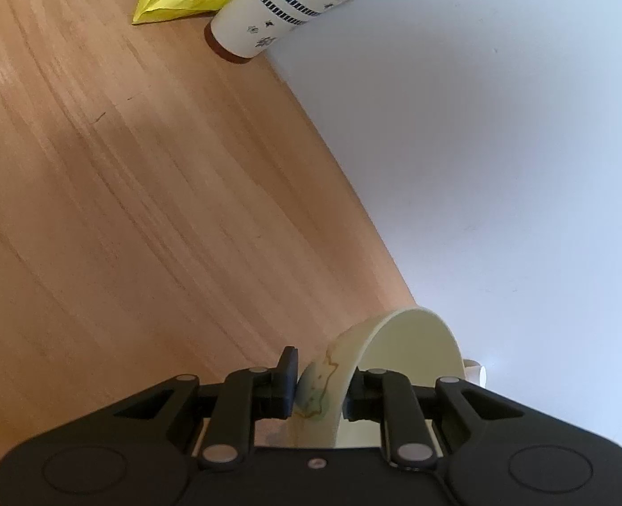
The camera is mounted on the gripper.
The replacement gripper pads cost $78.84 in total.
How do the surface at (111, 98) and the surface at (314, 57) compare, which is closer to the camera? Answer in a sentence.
Checking the surface at (111, 98) against the surface at (314, 57), the one with less depth is the surface at (111, 98).

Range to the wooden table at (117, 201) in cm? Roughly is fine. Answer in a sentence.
In this image, the depth of the wooden table at (117, 201) is roughly 22 centimeters.

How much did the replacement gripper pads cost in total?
$78.84

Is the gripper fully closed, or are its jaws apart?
The gripper's jaws are apart, with the side of a mug between them.

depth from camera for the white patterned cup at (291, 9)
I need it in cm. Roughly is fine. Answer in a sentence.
Measured from the camera, the white patterned cup at (291, 9) is 27 centimeters away.

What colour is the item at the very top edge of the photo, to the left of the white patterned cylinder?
Bright yellow

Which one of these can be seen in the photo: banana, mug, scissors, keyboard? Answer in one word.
Mug

